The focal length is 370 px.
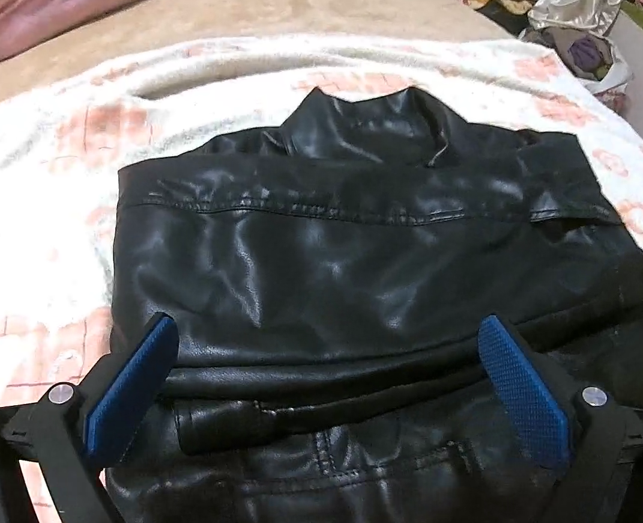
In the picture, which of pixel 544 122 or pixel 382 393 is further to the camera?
pixel 544 122

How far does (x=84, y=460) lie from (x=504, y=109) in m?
0.542

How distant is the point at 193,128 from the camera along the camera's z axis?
1.096 feet

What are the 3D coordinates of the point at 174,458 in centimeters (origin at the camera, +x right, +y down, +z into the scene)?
(-7.3, 10.2, 15.7)

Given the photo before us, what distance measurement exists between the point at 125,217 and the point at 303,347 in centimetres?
15.0

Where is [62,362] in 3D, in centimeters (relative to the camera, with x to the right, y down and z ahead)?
(-16.2, 7.0, 18.6)

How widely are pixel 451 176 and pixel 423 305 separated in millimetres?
124

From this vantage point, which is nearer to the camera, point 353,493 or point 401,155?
point 353,493

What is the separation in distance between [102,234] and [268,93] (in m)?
0.249

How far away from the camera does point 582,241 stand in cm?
24.3

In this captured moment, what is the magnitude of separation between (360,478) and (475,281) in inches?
5.24

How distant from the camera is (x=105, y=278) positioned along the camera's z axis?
0.740 ft

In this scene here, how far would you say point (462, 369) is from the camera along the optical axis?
0.195 m

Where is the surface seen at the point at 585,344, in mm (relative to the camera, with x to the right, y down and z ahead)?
(192, 68, 218)

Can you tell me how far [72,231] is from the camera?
0.811 feet

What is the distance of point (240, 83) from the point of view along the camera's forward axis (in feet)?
1.316

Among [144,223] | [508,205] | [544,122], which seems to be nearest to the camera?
[144,223]

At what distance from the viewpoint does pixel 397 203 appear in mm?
247

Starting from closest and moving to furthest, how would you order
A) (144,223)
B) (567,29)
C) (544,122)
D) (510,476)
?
(510,476) → (144,223) → (544,122) → (567,29)

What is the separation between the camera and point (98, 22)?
1.926ft

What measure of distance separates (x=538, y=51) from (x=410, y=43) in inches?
11.98

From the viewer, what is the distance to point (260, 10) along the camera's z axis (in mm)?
623

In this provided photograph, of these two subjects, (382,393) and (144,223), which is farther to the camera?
(144,223)
